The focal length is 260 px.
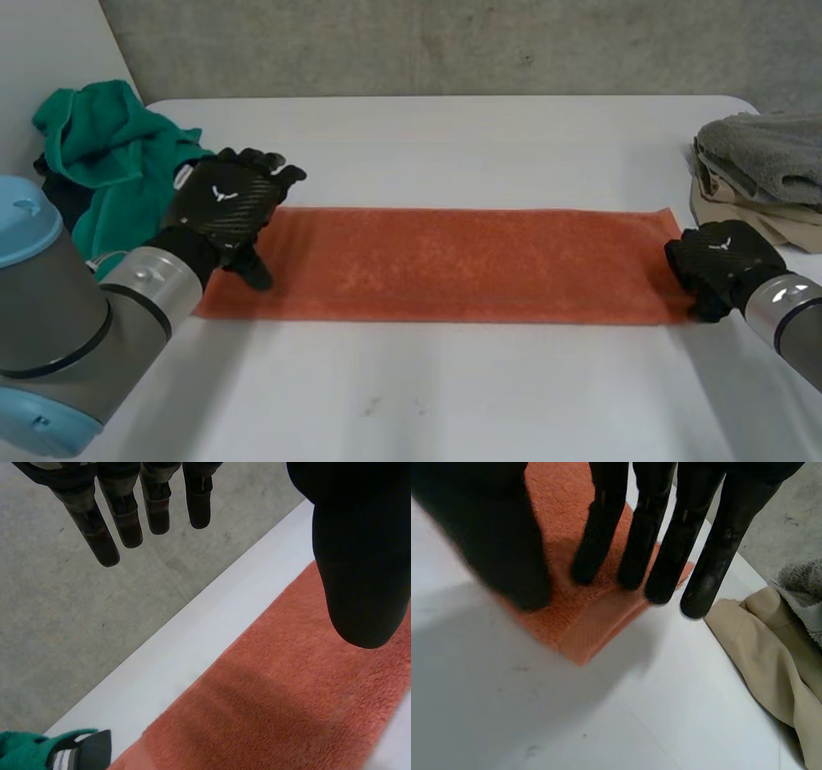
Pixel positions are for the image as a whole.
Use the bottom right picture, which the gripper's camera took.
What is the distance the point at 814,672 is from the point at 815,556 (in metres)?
0.41

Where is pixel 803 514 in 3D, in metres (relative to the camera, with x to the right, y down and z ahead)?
(0.359, -0.195, 0.497)

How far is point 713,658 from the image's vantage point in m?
0.22

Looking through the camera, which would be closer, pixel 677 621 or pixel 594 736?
pixel 594 736

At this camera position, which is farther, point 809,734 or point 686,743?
point 809,734

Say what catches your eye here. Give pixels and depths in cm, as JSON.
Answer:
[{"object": "beige folds", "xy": [774, 664], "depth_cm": 21.3}, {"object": "towel", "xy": [584, 624], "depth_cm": 12.7}]

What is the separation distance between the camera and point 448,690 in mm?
94

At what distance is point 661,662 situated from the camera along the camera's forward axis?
0.18m

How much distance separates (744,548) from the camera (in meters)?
0.57

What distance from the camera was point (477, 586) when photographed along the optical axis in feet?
0.41

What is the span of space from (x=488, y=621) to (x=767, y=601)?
0.23 meters

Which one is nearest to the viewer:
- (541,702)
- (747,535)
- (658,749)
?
(541,702)

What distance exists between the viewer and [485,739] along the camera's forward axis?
0.302ft

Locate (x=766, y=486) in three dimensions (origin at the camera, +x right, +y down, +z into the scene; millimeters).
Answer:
(54, -47, 93)

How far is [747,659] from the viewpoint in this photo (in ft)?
0.73

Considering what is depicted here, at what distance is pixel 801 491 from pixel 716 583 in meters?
0.53

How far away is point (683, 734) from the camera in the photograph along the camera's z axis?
15.0 centimetres

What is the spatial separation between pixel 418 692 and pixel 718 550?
12.9 centimetres
